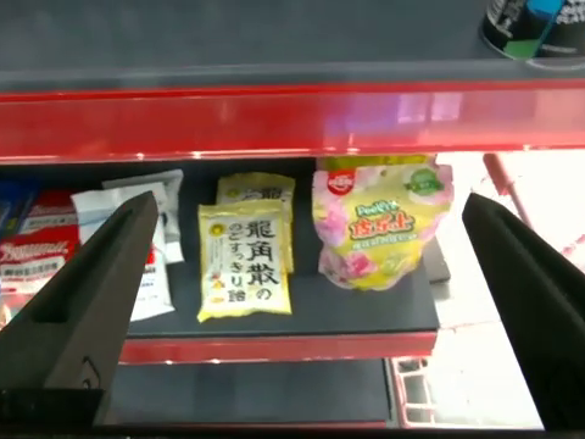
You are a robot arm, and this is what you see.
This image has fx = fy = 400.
<question>Straight-line distance, the surface at column 512, row 111 to the dark can near column 553, row 23?
A. 4.5 centimetres
B. 2.1 centimetres
C. 1.0 centimetres
D. 9.8 centimetres</question>
<answer>A.</answer>
<question>Q: distance between the surface at column 249, row 112 and the surface at column 66, row 21?
A. 24.0 centimetres
B. 14.5 centimetres</question>
<answer>B.</answer>
<question>how far away is the dark can near column 553, row 23 from the camera in this shot
A. 9.1 centimetres
B. 44.0 centimetres
C. 4.2 centimetres
D. 20.0 centimetres</question>
<answer>D.</answer>
<question>Where along the depth axis is the surface at column 180, row 267, counting from the camera?
A. 61.5 centimetres
B. 134.0 centimetres</question>
<answer>A.</answer>
<question>From the camera, how far is the surface at column 66, row 21?
A. 53.7 centimetres
B. 25.1 centimetres
C. 245.5 centimetres
D. 114.8 centimetres</question>
<answer>B.</answer>
<question>what is distance of the surface at column 512, row 111 to the camera
A. 10.7 centimetres
B. 22.8 centimetres
C. 2.4 centimetres
D. 5.1 centimetres</question>
<answer>B.</answer>
